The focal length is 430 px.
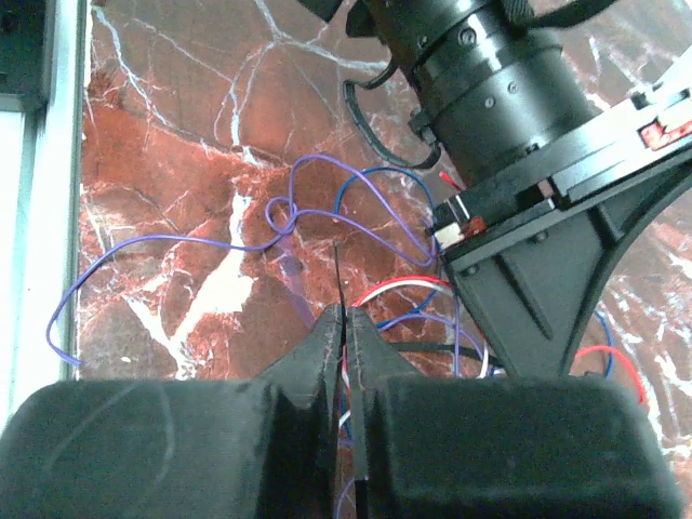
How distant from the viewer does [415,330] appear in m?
0.22

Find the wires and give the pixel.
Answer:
(324, 205)

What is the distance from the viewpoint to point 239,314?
192mm

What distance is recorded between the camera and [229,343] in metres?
0.18

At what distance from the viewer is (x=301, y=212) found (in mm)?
225

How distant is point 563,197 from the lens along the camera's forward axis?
0.15m

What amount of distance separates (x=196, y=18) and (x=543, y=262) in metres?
0.25

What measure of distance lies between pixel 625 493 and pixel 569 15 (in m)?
0.16

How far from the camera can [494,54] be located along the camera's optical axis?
157 millimetres

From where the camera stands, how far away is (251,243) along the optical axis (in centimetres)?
20.9

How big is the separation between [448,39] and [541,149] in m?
0.06

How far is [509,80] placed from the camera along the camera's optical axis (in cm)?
15.7

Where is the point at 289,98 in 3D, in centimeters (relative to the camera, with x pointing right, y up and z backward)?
(-3.6, 9.9, -25.7)

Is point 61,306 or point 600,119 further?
point 61,306

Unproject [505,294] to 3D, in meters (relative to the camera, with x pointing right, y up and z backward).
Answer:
(0.066, -0.014, -0.179)

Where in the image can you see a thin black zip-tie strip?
[337, 271]

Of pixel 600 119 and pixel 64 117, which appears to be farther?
pixel 64 117

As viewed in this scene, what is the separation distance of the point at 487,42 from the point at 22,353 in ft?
0.69

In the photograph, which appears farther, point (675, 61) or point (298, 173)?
point (675, 61)
